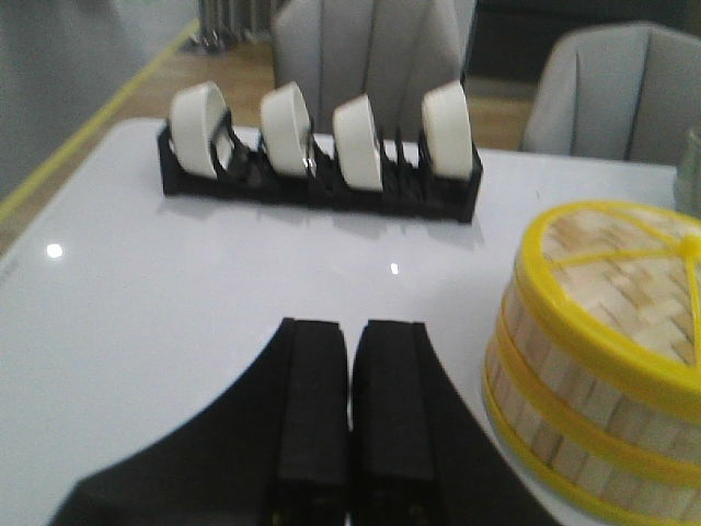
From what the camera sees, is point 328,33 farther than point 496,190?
Yes

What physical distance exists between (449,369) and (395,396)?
427mm

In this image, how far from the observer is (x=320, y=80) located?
4.801ft

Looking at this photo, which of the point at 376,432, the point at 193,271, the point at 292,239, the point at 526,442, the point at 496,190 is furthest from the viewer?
the point at 496,190

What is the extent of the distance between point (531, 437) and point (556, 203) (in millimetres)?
447

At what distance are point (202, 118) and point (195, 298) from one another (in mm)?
233

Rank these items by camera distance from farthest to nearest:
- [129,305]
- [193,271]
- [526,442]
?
1. [193,271]
2. [129,305]
3. [526,442]

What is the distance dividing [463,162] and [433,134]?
5.3 cm

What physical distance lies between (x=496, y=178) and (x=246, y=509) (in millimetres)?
807

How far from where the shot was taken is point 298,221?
26.67 inches

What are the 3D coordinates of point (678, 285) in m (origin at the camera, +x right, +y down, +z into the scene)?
(0.222, 0.032, 0.368)

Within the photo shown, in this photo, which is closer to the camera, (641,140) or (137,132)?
(137,132)

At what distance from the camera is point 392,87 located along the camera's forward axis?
1433 mm

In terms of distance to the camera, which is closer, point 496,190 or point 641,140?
point 496,190

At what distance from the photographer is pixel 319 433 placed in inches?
3.14

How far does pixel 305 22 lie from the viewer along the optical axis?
4.469 ft

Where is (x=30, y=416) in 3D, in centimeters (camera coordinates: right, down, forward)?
(-24.6, 13.6, 41.4)

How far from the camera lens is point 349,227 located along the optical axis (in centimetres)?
67.9

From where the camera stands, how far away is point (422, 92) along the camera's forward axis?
54.44 inches

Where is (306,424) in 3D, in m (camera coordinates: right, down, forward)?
(-0.007, 0.028, 0.081)

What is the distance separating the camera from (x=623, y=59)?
1004 mm

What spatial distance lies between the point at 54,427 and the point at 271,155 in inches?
15.35

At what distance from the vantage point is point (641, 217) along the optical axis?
0.446m
